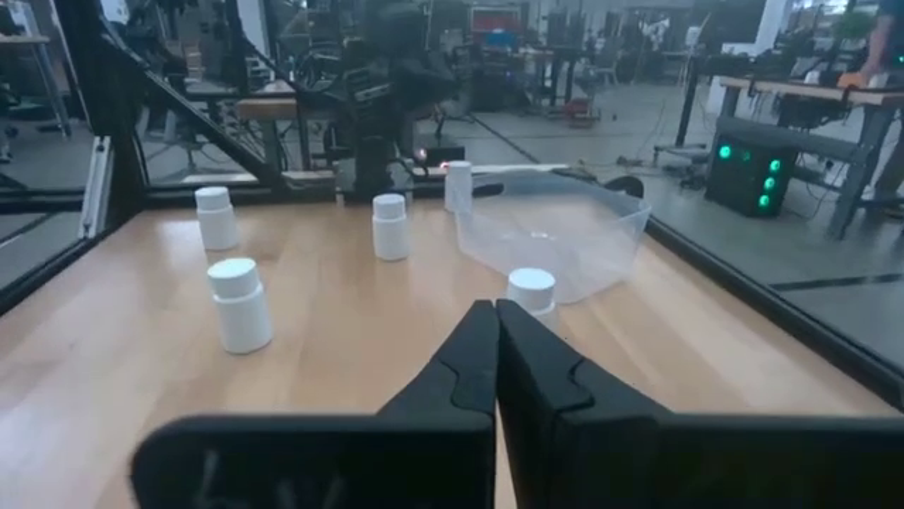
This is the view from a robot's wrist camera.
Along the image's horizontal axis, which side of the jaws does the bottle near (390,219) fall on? left
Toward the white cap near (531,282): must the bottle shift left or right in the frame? right
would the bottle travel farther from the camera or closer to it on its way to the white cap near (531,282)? closer
